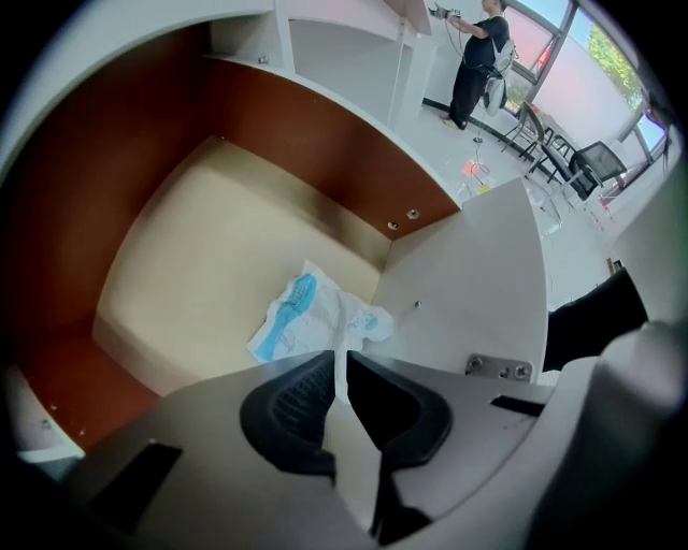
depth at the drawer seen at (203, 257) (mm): 130
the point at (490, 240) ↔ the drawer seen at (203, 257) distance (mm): 247
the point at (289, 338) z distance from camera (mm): 148
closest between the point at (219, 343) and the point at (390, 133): point at (390, 133)
